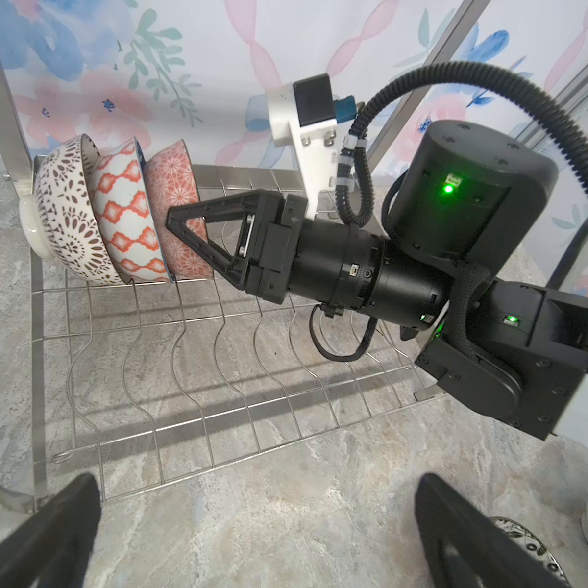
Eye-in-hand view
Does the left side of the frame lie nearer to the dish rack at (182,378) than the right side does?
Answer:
yes
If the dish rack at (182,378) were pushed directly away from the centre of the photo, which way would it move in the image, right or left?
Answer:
left
